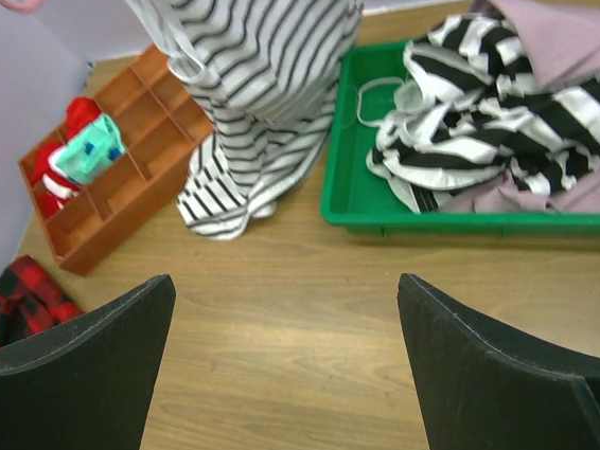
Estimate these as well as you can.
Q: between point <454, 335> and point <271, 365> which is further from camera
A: point <271, 365>
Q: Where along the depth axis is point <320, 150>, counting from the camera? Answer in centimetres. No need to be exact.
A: 56
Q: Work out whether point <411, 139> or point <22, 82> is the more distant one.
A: point <22, 82>
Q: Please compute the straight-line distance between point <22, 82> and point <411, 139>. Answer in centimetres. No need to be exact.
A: 72
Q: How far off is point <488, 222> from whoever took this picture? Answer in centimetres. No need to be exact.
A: 39
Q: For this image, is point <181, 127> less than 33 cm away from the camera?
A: no
